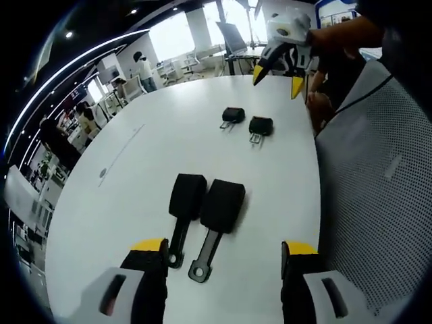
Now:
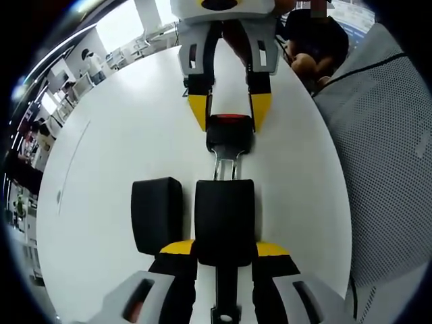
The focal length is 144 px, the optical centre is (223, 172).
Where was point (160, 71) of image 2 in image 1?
[206, 99]
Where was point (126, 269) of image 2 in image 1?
[150, 228]
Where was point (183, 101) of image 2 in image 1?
[219, 129]
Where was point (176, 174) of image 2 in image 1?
[205, 175]
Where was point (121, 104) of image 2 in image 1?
[172, 120]
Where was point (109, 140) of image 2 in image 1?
[160, 143]
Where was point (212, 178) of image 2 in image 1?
[226, 181]
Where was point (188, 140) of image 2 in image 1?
[218, 156]
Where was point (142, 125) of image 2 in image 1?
[188, 140]
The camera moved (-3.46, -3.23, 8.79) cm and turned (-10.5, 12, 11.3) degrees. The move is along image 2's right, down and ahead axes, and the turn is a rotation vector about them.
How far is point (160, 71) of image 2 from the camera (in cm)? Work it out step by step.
Same point in image 1: (206, 99)
Lens distortion: too large to triangulate
Depth by eye ~ 29.7 cm
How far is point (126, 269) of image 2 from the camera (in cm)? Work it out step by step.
Same point in image 1: (150, 228)
Lens distortion: too large to triangulate
Depth by eye ~ 11.8 cm
